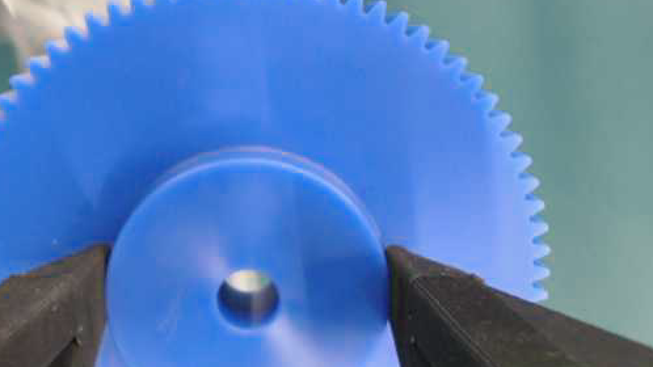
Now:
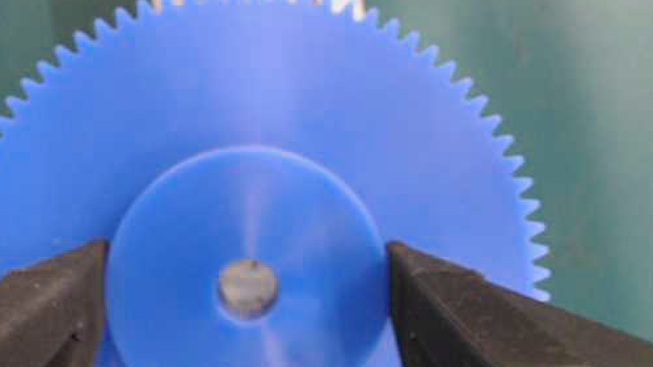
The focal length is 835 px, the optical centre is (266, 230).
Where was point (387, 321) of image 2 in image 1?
moved
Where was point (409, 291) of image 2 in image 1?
on the gripper
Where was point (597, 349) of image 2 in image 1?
on the gripper
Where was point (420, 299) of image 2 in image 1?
on the gripper
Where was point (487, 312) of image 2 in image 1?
on the gripper
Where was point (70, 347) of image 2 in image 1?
on the gripper
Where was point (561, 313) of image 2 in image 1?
on the gripper
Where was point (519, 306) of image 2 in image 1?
on the gripper
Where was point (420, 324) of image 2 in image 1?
on the gripper
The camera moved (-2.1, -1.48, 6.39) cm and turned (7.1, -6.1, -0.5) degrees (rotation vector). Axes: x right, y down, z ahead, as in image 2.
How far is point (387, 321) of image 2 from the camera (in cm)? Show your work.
Same point in image 1: it moved, so can't triangulate
Estimated depth ≈ 15.6 cm
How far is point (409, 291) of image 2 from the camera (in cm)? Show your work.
Same point in image 1: it moves with the camera, so can't triangulate
Estimated depth ≈ 14.2 cm
